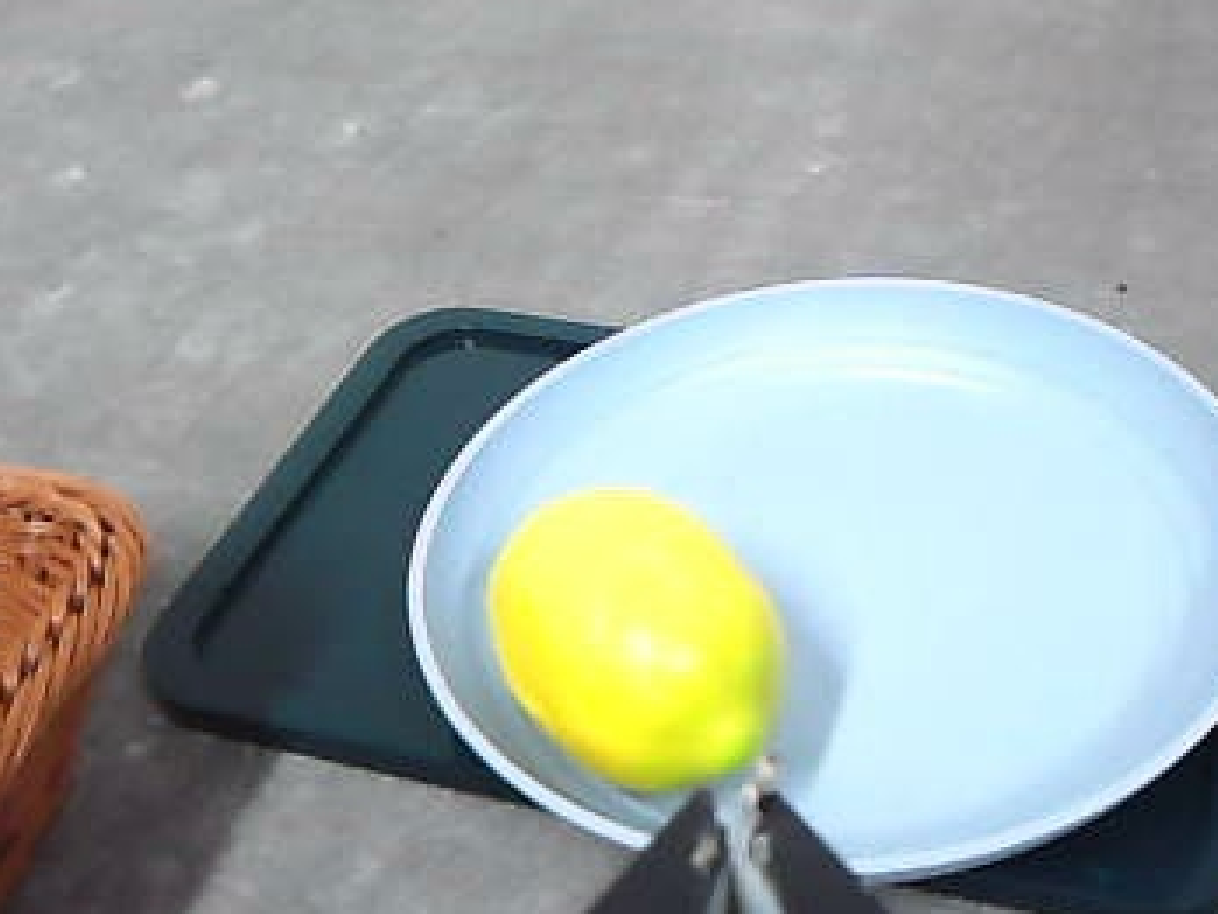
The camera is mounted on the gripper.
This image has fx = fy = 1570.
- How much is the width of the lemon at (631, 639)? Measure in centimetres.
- 7.0 cm
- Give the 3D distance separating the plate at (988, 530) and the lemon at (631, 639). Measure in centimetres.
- 11.7 cm
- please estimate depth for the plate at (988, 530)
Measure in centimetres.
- 38.7 cm
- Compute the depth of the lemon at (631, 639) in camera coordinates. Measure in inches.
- 12.1 in
